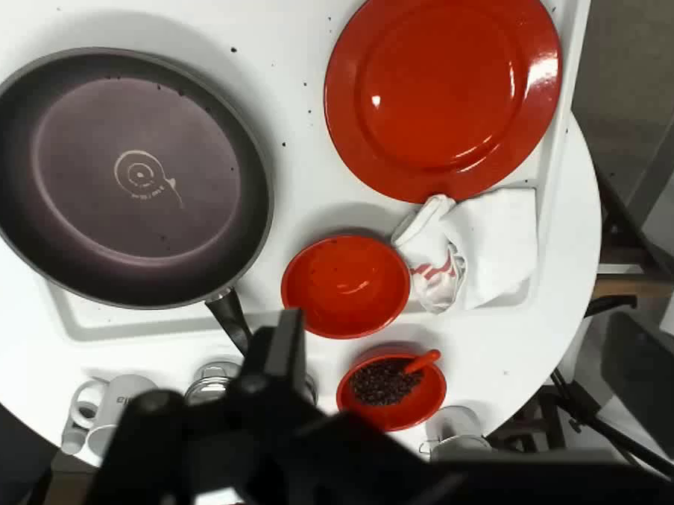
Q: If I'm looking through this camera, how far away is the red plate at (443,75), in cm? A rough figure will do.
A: Somewhere near 59 cm.
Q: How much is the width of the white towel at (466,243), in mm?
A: Maybe 183 mm.
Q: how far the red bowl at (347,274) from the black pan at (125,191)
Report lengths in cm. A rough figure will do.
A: Estimated: 29 cm.
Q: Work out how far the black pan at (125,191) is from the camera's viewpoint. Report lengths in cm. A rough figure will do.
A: Its depth is about 65 cm.
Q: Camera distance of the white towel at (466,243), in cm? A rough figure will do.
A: That's 67 cm.
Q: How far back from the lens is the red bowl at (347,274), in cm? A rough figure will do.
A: That's 74 cm.
